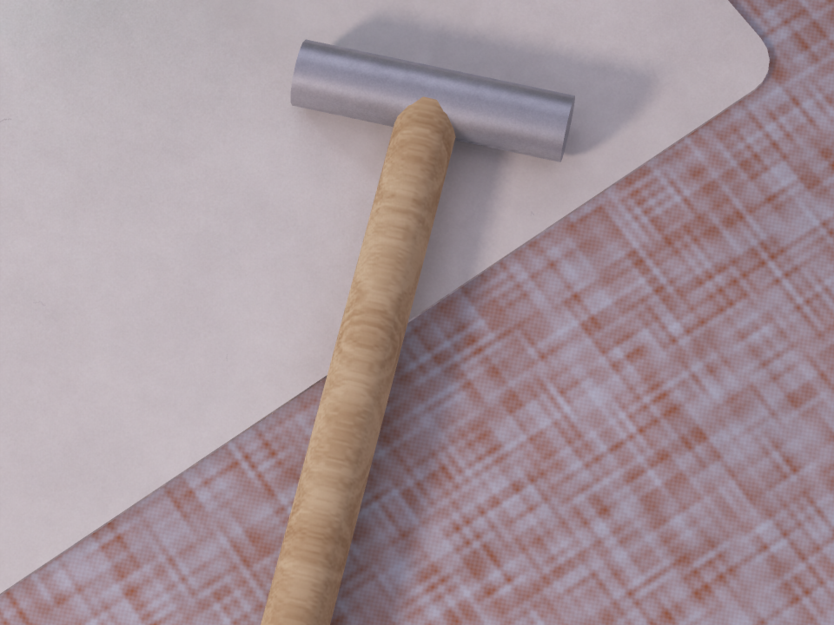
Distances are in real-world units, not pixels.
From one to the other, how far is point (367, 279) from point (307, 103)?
0.276 ft

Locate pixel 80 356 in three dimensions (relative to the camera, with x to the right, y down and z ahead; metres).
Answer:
(-0.131, 0.017, 1.133)

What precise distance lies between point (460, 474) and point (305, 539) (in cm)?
7.3

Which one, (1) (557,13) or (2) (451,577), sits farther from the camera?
(1) (557,13)

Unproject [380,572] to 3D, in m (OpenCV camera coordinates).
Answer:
(-0.014, 0.098, 1.102)

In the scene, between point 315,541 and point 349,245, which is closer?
point 315,541

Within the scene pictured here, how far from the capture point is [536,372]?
1132 millimetres

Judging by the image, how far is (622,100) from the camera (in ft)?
3.85

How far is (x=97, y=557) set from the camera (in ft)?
3.62

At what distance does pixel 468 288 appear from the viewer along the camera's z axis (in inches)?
45.10

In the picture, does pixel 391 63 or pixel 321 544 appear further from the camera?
pixel 391 63

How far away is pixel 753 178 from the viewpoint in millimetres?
1163

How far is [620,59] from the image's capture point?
3.875 ft

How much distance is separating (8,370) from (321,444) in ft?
0.43

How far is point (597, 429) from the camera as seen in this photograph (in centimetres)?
112.3

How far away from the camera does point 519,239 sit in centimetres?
115.1

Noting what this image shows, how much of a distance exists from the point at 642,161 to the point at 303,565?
0.727 feet
